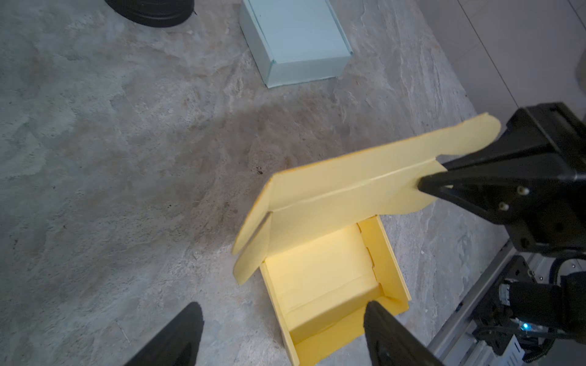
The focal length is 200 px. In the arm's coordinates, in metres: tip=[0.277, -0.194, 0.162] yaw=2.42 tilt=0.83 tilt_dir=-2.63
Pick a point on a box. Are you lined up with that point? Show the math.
Box: pixel (294, 33)
Where the gripper would land if lowered straight down: (234, 284)
Offset right in the picture ≈ 0.059 m
Offset up in the picture ≈ 0.324 m
Picture right, in the arm's axes = (cos(yaw), sin(yaw)) = (cos(2.42), sin(2.42)) = (-0.751, 0.661)
Picture up, in the arm's axes = (-sin(yaw), cos(yaw)) = (-0.661, -0.751)
Move = offset right × picture right + offset up × picture up = 0.059 × (-0.751, 0.661) + 0.324 × (-0.661, -0.751) = (-0.258, -0.204) m
Target = tip + move = (0.277, -0.194) + (-0.258, -0.204) = (0.019, -0.398) m
Distance to move = √((-0.258)² + (-0.204)²) = 0.329 m
Lined up (within 0.02 m)? 0.329 ≥ 0.02, so no
